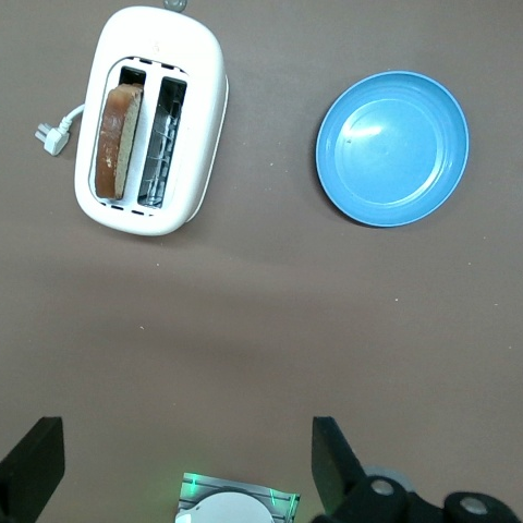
After exchanging the two side halves of this picture, would the left half contain the toaster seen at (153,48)?
=> No
Which way should the camera turn, right or left, for the toaster to still be visible after whatever is at the centre of the current view has left the frame?
=> Left
